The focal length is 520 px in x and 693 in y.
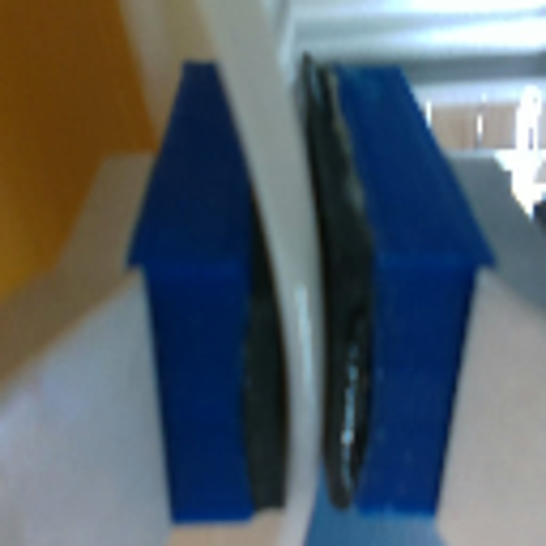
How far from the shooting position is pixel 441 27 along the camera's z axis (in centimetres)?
30.4

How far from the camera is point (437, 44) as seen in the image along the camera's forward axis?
0.309 m
